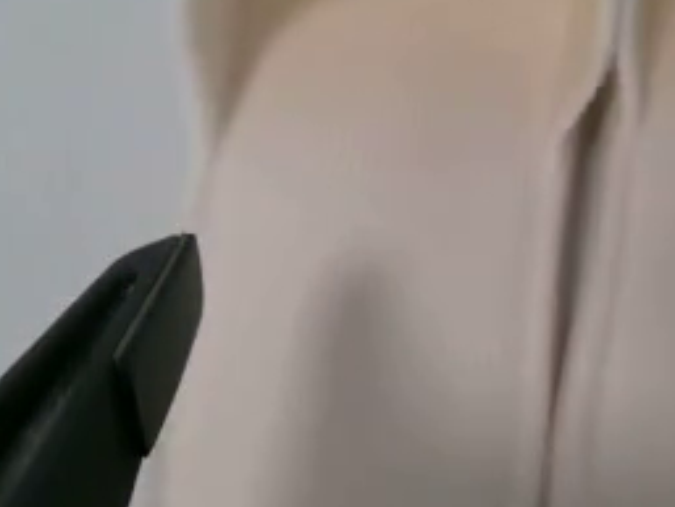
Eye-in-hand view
1. i need the depth for pixel (x=32, y=313)
0.221 meters
2. Depth reading at pixel (x=82, y=9)?
0.286 meters
3. I'd like the distance from the camera to pixel (x=14, y=3).
0.290 meters
4. Give me the depth of pixel (x=145, y=27).
0.279 meters
5. Say how far pixel (x=82, y=9) is from pixel (x=14, y=3).
0.022 meters
6. Straight-line distance, pixel (x=32, y=313) to pixel (x=145, y=27)?
0.103 meters
